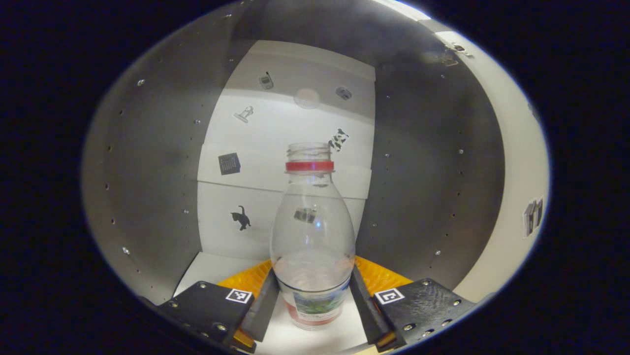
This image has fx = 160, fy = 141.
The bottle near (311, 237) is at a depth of 8.9 centimeters.
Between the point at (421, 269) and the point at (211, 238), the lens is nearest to the point at (421, 269).
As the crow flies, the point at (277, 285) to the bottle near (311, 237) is 6.8 centimeters.
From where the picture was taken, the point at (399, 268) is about 21.3 centimeters away.
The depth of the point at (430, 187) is 19.8 centimeters.
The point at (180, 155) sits 17.0 centimeters from the camera.
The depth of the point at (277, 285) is 10.1 centimeters.
